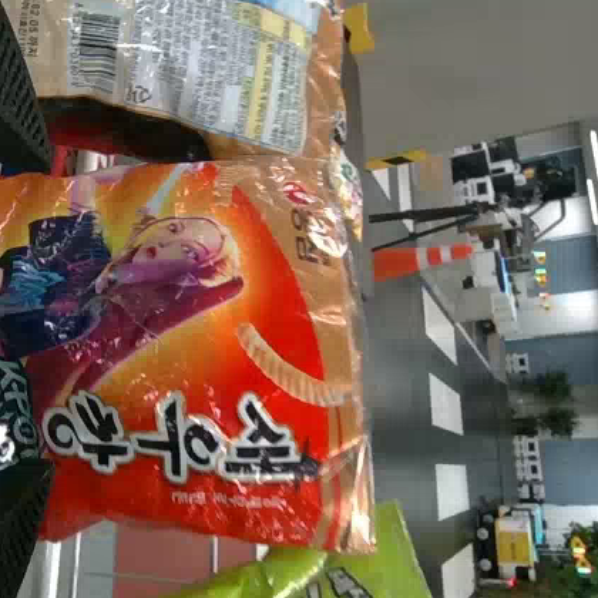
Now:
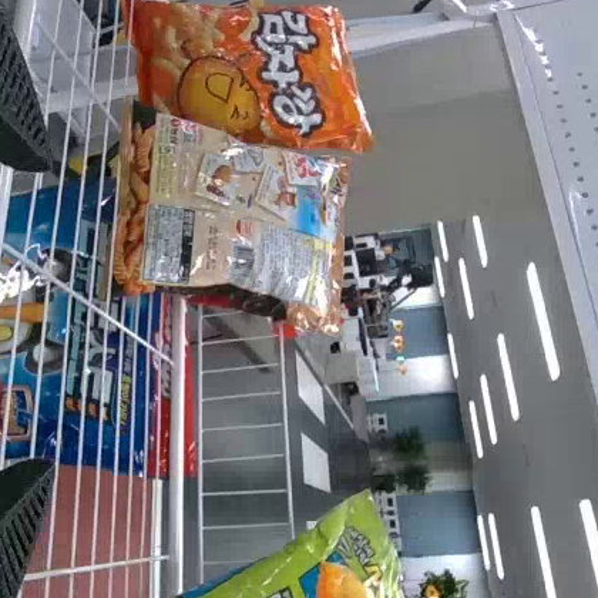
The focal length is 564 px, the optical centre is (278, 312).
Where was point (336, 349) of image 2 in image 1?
[469, 284]
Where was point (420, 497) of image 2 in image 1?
[566, 443]
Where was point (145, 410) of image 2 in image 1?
hidden
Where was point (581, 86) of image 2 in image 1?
out of view
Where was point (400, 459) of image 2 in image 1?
[543, 402]
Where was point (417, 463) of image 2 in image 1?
[563, 407]
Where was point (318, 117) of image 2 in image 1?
out of view
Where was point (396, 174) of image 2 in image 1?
[526, 57]
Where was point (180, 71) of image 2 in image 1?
out of view
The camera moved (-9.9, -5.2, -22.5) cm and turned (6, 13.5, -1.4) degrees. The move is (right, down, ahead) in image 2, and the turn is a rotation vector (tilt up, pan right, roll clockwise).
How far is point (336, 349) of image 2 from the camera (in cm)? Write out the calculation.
Same point in image 1: (469, 284)
Lens distortion: small
With the camera's turn undone = (469, 284) rotated by (-6, -13.5, 1.4) degrees = (329, 346)
Parallax in x = 329 − 336 = -7 px, too small to triangulate
Depth by eye ≈ 647.0 cm
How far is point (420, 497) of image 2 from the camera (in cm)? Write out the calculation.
Same point in image 1: (566, 443)
Lens distortion: small
With the camera's turn undone = (566, 443) rotated by (-6, -13.5, 1.4) degrees = (416, 498)
Parallax in x = 416 − 420 = -4 px, too small to triangulate
Depth by eye ≈ 688.1 cm
